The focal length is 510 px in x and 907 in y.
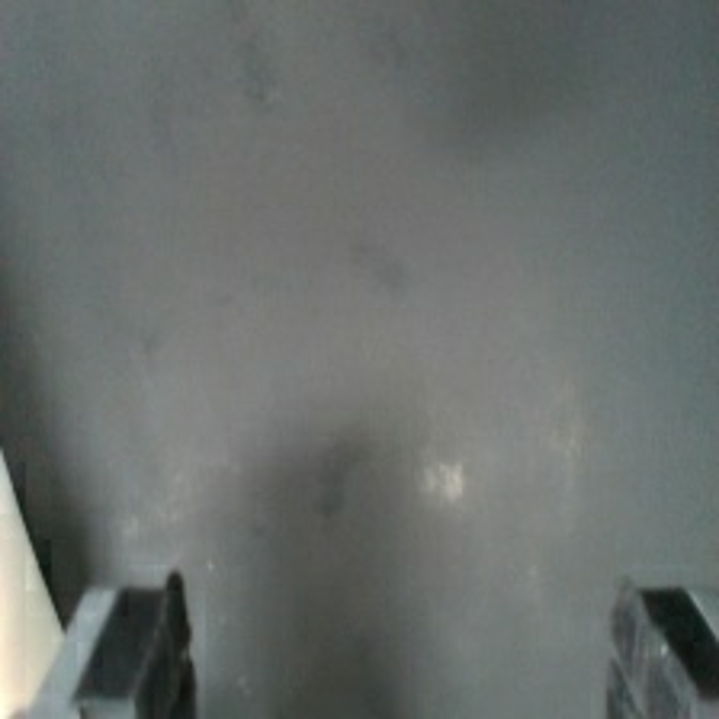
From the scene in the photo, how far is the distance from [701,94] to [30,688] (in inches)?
7.86

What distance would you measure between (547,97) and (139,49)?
0.309 feet

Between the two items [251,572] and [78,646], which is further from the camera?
[251,572]

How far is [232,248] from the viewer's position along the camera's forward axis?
0.130 m

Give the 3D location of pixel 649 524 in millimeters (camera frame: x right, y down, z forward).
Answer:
(81, 27, 144)

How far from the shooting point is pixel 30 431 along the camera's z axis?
14.7cm

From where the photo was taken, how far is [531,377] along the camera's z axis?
0.134m

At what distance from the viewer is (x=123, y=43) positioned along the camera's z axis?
0.387 feet

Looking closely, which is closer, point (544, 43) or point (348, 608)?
point (544, 43)

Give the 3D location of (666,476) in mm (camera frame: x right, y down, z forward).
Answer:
(83, 19, 140)

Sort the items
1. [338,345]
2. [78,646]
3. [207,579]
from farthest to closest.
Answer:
[207,579] > [338,345] > [78,646]

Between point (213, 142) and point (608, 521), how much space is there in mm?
121

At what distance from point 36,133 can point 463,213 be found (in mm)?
105

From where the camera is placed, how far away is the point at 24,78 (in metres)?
0.121

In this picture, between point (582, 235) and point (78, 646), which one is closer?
point (78, 646)

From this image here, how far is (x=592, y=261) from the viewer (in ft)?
0.412

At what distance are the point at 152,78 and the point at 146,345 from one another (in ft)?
0.133

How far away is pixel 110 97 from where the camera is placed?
12.1 centimetres

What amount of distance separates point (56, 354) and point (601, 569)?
15.8 cm

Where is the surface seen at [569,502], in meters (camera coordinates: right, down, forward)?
(0.058, 0.024, 0.144)

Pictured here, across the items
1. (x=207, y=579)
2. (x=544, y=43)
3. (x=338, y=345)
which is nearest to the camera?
(x=544, y=43)

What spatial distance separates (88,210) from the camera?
0.422ft

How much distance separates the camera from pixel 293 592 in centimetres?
15.7
